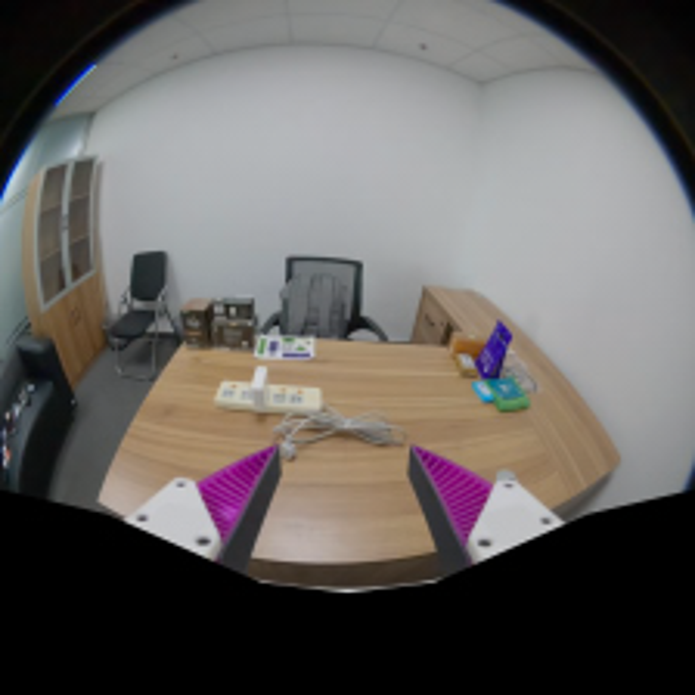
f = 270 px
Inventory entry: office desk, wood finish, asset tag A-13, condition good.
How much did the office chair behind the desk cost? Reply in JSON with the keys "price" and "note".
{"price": null, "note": "The photo does not show what the chair cost, so I can't tell."}
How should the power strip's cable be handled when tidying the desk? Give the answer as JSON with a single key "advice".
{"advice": "Make sure it is unplugged, then coil the cable loosely without sharp bends and avoid pulling on the cord."}
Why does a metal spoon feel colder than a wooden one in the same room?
Metal conducts heat away from your hand faster than wood does, so it feels colder even at the same temperature.
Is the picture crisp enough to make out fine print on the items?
No, the image is rather soft and low in resolution, so fine print can't be read.
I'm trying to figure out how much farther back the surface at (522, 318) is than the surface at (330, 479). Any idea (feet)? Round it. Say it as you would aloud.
Three feet.
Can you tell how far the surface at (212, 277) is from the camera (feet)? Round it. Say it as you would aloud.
Six feet.
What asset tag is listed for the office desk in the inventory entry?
The asset tag listed for the office desk is A-13.
